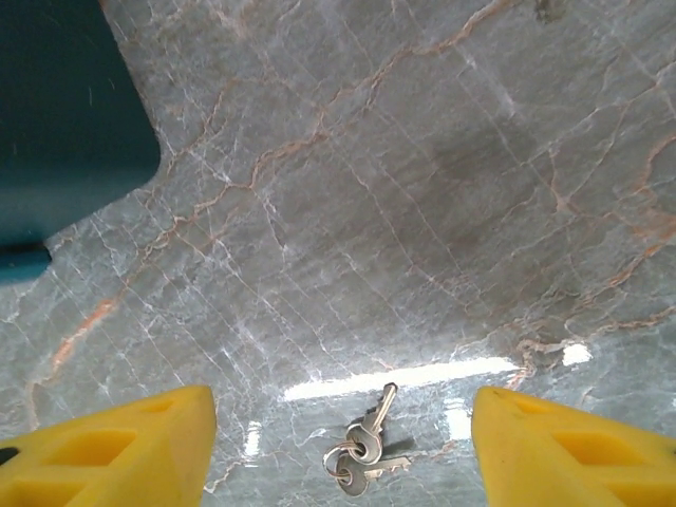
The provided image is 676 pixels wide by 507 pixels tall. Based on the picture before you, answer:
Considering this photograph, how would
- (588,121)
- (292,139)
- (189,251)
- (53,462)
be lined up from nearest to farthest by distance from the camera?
(53,462) → (588,121) → (292,139) → (189,251)

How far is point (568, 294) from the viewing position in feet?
0.371

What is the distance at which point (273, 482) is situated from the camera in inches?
6.22

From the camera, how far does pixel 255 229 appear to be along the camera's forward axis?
139mm

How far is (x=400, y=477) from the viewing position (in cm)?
14.0

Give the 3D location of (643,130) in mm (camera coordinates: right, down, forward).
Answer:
(74, -29, 101)

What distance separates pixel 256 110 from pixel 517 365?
0.367ft

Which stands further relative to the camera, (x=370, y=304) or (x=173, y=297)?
(x=173, y=297)

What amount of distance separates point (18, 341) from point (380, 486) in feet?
0.571

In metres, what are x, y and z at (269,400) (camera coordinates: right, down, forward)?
(-0.027, 0.055, 0.151)

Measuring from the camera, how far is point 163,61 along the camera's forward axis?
138 mm

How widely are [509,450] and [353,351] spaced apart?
0.232 feet

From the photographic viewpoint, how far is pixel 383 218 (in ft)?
0.410

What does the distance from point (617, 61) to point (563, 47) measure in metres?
0.013

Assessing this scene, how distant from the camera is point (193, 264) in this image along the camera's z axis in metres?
0.150

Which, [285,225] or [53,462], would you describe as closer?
[53,462]

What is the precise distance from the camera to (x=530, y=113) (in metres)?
0.108
